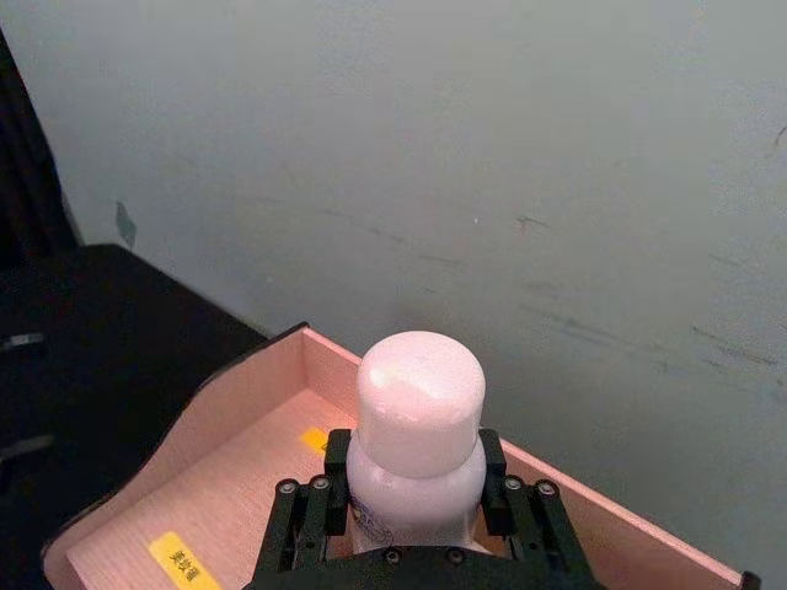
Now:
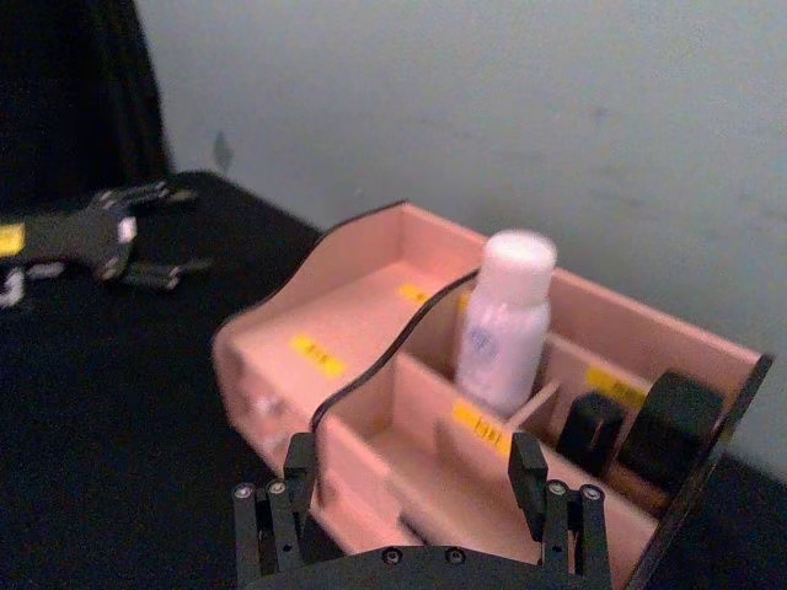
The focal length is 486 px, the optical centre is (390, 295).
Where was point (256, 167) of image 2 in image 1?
[160, 243]
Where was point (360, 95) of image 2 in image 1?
[259, 177]
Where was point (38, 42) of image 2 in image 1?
out of view
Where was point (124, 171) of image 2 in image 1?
[16, 245]
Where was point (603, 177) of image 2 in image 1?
[534, 292]
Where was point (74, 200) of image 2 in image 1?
out of view
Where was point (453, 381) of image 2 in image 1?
hidden
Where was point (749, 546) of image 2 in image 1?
out of view
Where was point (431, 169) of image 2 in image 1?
[343, 263]
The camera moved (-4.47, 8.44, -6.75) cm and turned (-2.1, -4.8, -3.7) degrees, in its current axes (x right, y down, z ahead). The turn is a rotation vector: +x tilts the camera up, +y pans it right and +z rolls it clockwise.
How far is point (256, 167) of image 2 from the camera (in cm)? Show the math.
In image 1: (160, 243)
Lens distortion: small
Without the rotation = (160, 243) rotated by (2.1, 4.8, 3.7) degrees = (211, 214)
Disparity in y = 214 - 167 = 47 px
Pixels from centre = 214 - 295 = -81 px
Depth = (focal length × move down - pixels from centre × move ahead) / disparity = (486 × 8.44 - (-81) × (-6.75)) / 47 = (4101.84 - 546.75) / 47 = 3555.09 / 47 = 75.6 cm
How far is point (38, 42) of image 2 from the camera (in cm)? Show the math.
In image 1: out of view, so can't triangulate
Depth by eye ≈ 76.1 cm
